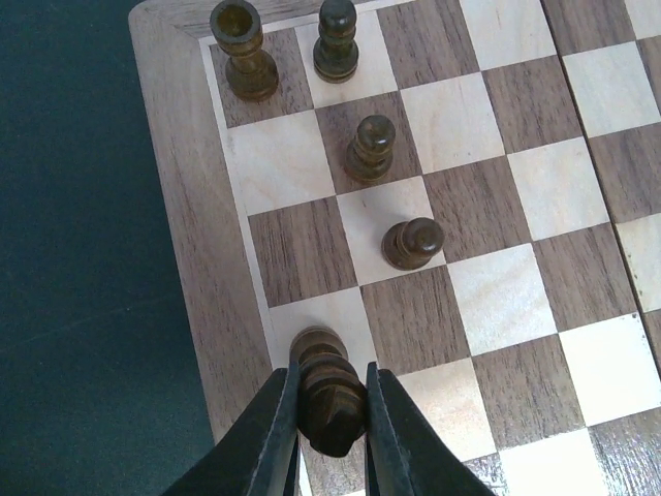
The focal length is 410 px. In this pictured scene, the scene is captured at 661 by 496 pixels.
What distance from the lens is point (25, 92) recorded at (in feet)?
0.524

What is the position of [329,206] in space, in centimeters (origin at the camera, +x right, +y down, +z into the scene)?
(-0.1, -1.5, 13.3)

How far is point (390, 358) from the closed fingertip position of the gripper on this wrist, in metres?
0.038

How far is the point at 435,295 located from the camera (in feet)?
0.430

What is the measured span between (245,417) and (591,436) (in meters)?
0.119

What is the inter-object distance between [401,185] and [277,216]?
0.138 ft

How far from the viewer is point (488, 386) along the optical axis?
0.129 meters

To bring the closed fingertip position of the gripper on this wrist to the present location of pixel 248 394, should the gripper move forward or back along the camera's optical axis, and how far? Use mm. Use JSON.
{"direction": "forward", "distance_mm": 31}

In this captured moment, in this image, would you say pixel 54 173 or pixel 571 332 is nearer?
pixel 571 332

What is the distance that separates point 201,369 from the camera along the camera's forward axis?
127mm

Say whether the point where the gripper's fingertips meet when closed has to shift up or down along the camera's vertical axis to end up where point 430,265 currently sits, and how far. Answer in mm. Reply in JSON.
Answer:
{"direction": "up", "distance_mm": 28}

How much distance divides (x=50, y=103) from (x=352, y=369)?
0.161 m

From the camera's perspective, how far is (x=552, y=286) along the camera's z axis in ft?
0.434

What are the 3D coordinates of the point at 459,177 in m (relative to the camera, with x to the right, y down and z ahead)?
(0.042, -0.024, 0.135)

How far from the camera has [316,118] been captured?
136 millimetres

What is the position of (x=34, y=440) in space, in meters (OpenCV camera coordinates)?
(-0.109, 0.069, 0.146)

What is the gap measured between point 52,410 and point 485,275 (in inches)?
6.40

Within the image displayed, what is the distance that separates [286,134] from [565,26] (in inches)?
4.19

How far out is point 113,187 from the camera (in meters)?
0.157

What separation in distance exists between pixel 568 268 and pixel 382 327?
65 mm

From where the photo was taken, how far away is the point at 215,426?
126 millimetres

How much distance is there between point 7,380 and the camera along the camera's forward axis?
0.486 ft

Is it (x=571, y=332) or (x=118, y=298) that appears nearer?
(x=571, y=332)

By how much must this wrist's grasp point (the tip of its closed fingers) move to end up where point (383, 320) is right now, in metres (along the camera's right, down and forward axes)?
(0.016, -0.011, 0.034)

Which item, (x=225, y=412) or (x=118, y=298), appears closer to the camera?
(x=225, y=412)
